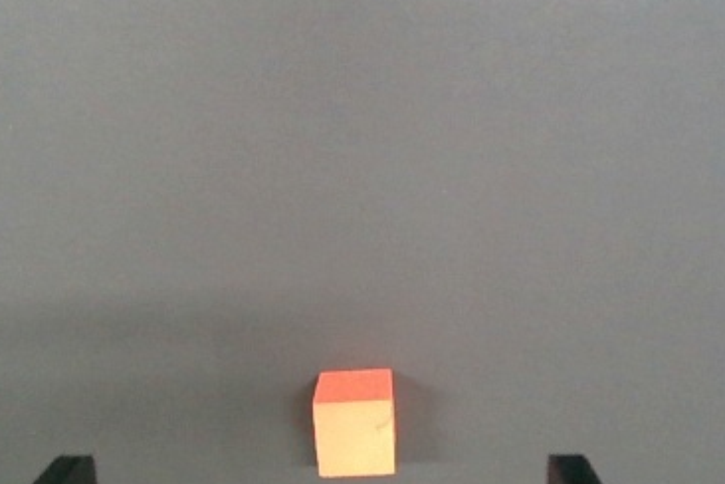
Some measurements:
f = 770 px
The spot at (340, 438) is 57 millimeters above the table.
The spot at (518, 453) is 0 millimeters above the table.
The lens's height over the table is 604 millimeters.
